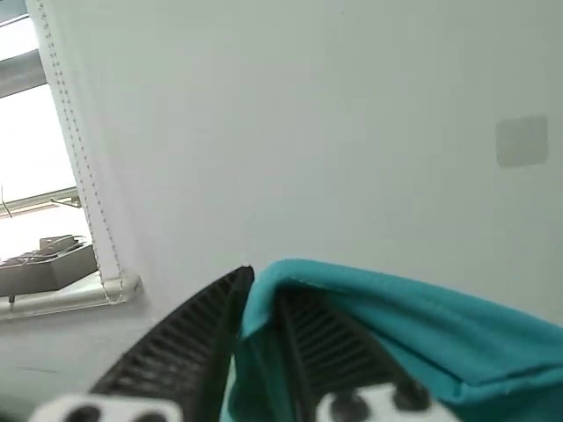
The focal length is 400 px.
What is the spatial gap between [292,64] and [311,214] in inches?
7.98

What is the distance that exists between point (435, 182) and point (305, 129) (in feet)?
0.60

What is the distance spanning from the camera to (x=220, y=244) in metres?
0.58

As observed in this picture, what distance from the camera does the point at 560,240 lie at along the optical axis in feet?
1.66

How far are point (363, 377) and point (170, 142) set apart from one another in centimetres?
53.2

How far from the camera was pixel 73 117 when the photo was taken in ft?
1.89

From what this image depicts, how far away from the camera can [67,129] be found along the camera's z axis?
1.891ft

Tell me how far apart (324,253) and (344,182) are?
104 mm

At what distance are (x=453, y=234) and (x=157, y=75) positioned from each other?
45.8cm

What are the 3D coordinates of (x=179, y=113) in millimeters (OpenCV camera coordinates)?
(-143, -139, 559)

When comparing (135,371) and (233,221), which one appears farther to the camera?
(233,221)

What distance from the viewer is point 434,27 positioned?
0.49m

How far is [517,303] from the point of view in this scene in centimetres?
52.5

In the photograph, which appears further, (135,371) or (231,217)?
(231,217)

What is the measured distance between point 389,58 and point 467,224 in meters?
0.24

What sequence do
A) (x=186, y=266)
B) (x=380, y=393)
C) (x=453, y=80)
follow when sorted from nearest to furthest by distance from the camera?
(x=380, y=393)
(x=453, y=80)
(x=186, y=266)

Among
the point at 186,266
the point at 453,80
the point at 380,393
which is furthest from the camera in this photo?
the point at 186,266

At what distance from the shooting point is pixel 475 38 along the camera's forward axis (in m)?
0.48

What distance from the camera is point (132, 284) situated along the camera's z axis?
0.60 metres

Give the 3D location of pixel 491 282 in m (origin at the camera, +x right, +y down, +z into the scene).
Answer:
(0.279, 0.092, 0.527)

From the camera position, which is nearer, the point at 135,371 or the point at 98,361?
the point at 135,371

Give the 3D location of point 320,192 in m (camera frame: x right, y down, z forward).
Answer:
(0.056, -0.029, 0.547)

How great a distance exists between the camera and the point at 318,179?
1.787 feet
